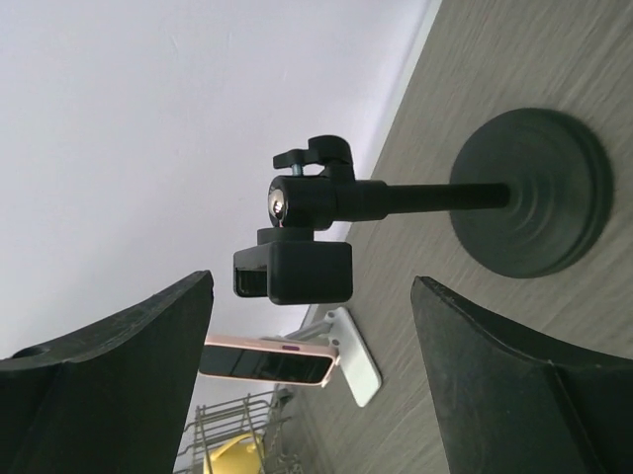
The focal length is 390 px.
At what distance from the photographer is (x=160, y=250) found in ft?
1.47

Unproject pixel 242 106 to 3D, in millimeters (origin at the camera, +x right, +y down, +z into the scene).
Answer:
(-71, -123, 364)

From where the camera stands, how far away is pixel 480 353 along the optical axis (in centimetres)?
8.7

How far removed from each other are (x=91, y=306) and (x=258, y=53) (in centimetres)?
35.4

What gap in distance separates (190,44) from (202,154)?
4.18 inches

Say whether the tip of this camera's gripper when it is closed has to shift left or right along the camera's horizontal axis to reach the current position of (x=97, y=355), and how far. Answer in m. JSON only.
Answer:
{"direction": "left", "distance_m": 0.039}

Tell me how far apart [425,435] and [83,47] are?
43.9cm

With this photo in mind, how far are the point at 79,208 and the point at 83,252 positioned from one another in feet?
0.19

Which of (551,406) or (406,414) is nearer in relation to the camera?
(551,406)

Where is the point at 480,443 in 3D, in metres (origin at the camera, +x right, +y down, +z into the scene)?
(0.037, 0.048, 0.088)

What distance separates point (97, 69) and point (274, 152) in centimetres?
17.9

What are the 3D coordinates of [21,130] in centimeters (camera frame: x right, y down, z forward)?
(-23.7, -8.5, 30.6)

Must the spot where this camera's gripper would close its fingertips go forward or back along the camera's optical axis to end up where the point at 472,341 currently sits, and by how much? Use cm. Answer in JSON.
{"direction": "back", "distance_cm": 5.8}

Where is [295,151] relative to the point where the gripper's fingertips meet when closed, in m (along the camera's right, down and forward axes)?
(-0.008, -0.059, 0.039)

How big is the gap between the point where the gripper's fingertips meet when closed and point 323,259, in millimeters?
16

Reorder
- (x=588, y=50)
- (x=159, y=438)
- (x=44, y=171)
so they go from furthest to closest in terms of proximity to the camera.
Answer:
1. (x=44, y=171)
2. (x=588, y=50)
3. (x=159, y=438)

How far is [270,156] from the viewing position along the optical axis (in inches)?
16.62

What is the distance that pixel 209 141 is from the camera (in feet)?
1.24

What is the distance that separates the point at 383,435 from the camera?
431 millimetres

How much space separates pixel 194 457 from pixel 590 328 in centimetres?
71.0

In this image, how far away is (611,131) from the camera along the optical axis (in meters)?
0.21

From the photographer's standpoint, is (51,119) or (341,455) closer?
(51,119)

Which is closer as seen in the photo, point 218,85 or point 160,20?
point 160,20

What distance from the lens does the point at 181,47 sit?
12.08 inches

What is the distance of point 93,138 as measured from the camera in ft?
1.08

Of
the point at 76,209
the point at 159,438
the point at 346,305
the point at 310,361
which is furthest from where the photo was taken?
the point at 346,305

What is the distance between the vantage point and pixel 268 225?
496 millimetres
